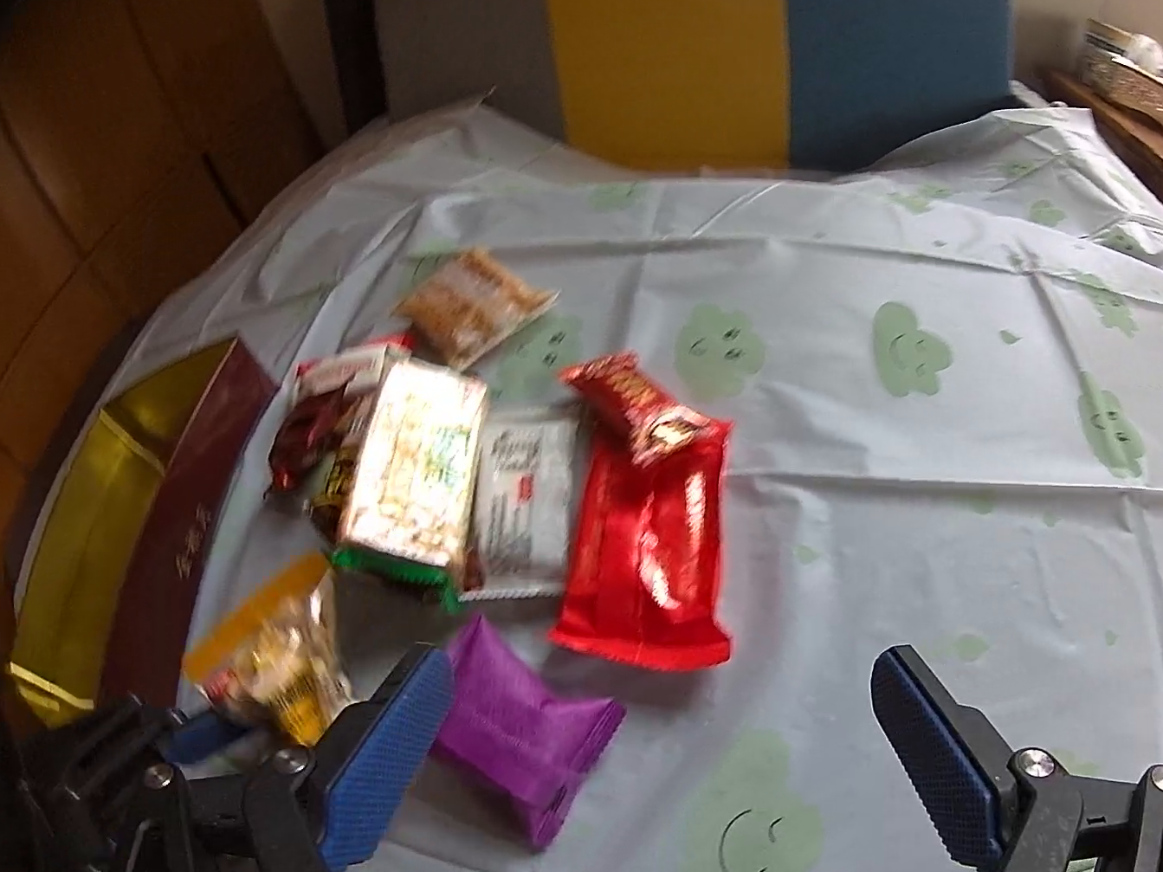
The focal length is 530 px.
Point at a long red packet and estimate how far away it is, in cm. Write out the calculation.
Pixel: (647, 552)
Edge pixels: (574, 547), (719, 546)
Span in pixels = √((719 − 574)² + (547 − 546)²) = 145 px
True span ≈ 5.3 cm
Depth = focal length × true span ÷ span in pixels = 530 × 5.3 ÷ 145 = 19.4 cm
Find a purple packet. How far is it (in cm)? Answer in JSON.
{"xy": [532, 744], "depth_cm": 14.7}
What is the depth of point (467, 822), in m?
0.15
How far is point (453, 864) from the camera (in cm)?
14.5
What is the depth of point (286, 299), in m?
0.36
